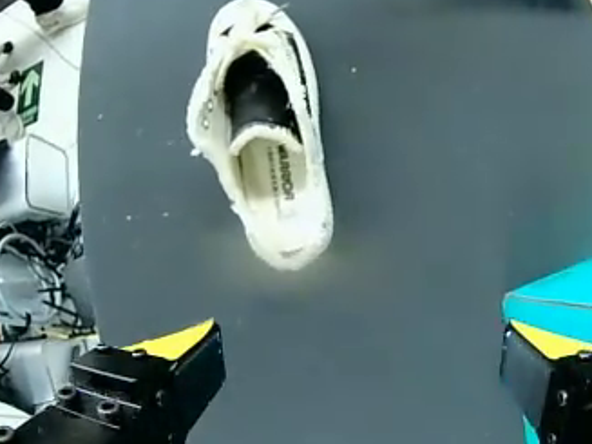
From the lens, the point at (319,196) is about 296 mm away.
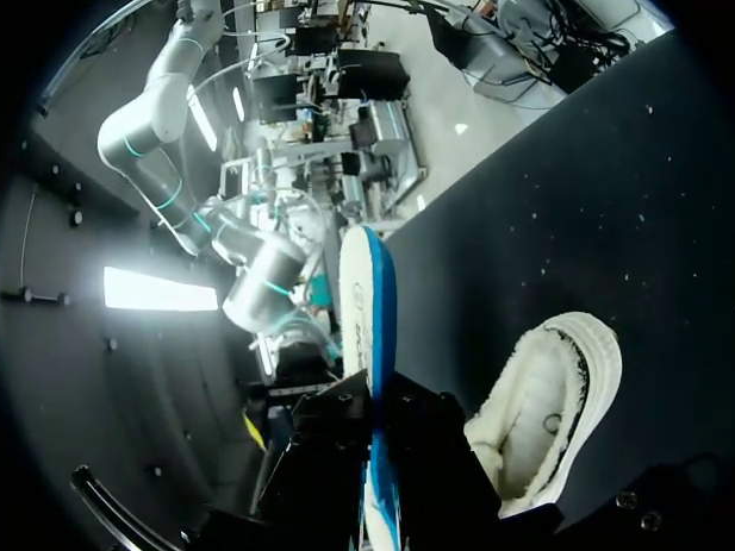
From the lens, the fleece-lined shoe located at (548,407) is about 142 mm away.
